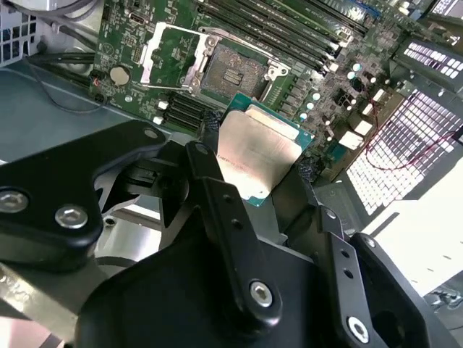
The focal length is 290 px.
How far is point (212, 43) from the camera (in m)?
0.289
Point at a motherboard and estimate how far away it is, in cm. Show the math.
Location: (174, 59)
Endpoints: (90, 89), (390, 89)
Size in the image = 390 - 90 = 300 px
Physical size ~ 33.3 cm
Depth = focal length * physical size / size in the image = 290 * 33.3 / 300 = 32.2 cm
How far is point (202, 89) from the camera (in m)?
0.320
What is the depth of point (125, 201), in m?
0.099
